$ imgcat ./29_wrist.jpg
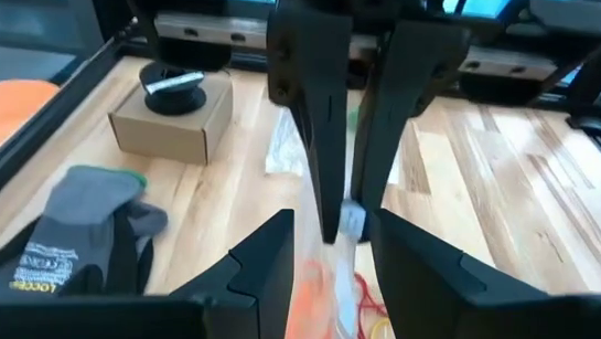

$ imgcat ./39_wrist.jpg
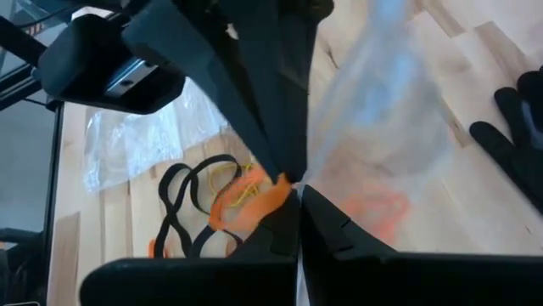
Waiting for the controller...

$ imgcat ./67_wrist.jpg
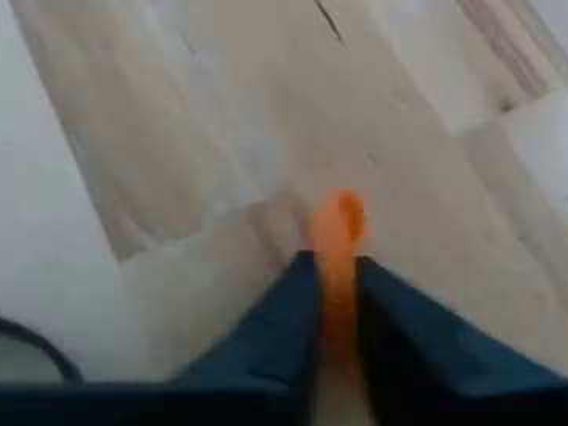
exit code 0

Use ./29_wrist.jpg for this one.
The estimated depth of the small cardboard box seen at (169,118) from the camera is 38.2 centimetres.
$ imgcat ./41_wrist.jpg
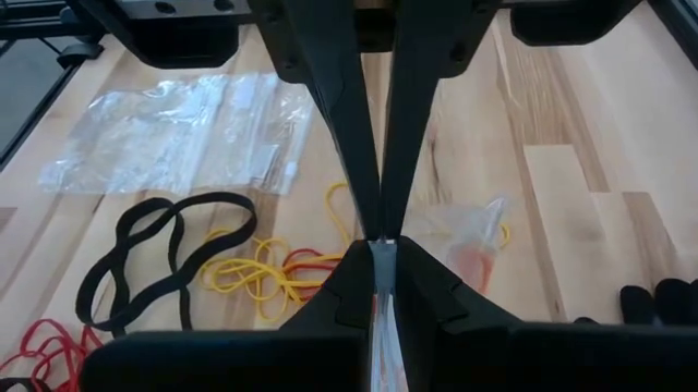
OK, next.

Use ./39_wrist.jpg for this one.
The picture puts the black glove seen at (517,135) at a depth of 24.5 centimetres.
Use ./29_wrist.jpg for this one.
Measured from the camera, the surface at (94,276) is 28.9 centimetres away.
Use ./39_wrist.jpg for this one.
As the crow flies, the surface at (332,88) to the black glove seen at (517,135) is 18.3 centimetres.
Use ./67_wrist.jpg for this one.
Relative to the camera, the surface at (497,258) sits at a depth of 10.4 centimetres.
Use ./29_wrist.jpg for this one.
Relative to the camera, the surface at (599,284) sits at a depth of 34.5 centimetres.
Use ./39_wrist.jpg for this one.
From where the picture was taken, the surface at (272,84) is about 9.2 centimetres away.
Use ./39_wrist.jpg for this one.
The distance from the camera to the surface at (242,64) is 10.5 centimetres.
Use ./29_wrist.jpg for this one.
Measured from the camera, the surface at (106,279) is 28.8 centimetres away.
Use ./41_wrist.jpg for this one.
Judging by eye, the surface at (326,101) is 9.7 centimetres from the camera.
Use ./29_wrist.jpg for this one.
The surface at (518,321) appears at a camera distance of 4.5 centimetres.
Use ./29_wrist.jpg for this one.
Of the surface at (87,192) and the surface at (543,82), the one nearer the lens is the surface at (543,82).
